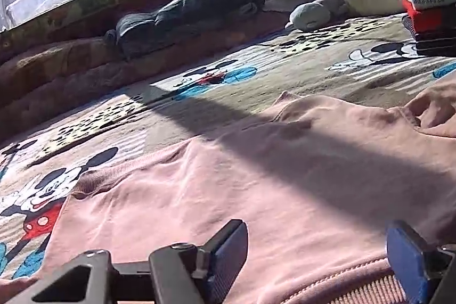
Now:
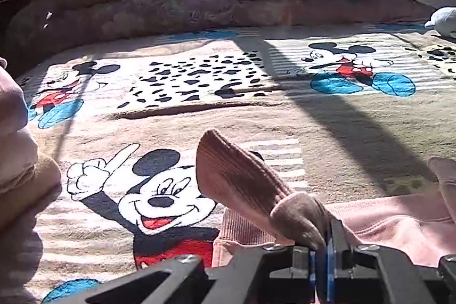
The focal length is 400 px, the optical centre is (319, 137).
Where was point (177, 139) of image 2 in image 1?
[66, 161]
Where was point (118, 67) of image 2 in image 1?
[35, 141]
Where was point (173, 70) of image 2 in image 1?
[75, 127]
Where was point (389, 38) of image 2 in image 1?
[252, 48]
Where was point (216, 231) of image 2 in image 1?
[76, 194]
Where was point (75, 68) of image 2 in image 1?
[4, 153]
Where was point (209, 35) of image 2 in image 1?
[106, 97]
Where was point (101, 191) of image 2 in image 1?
[12, 205]
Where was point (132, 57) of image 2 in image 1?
[47, 131]
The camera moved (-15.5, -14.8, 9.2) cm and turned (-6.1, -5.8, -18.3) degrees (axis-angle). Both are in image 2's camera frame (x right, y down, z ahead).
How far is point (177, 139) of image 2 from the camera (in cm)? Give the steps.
In image 1: (66, 161)
Lens distortion: too large to triangulate
Depth by eye ≈ 50.3 cm
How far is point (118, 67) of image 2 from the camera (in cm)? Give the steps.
In image 1: (35, 141)
Lens distortion: too large to triangulate
Depth by eye ≈ 83.3 cm
